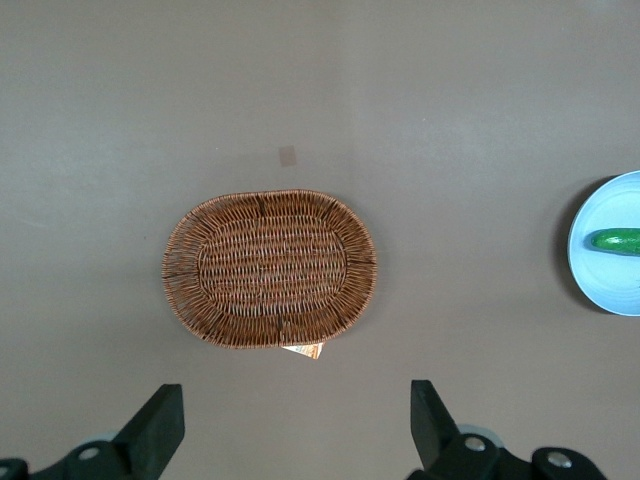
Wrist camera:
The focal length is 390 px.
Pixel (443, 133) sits 56.2 centimeters from the camera.
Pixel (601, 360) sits 61.3 centimeters from the camera.
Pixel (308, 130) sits 55.7 centimeters from the camera.
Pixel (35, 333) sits 58.0 centimeters from the camera.
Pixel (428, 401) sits 11.9 centimeters from the camera.
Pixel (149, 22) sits 53.2 centimeters from the camera.
